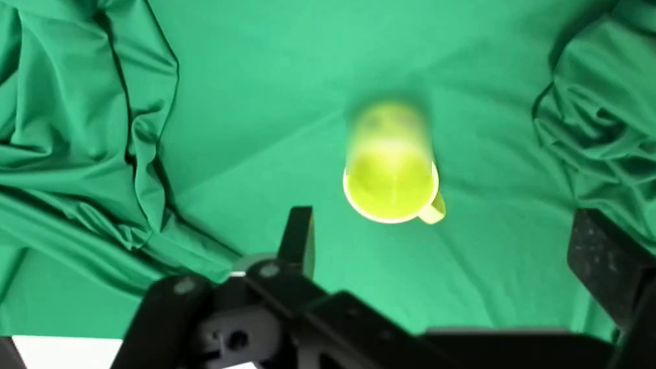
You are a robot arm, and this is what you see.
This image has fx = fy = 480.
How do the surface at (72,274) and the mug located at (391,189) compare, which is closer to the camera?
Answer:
The mug located at (391,189).
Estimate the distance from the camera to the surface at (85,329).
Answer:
28 inches.
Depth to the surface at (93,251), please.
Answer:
24 inches.
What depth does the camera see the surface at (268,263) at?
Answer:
5 inches.
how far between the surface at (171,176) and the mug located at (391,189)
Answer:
10 inches.
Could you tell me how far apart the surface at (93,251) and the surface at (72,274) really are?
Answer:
4 inches.
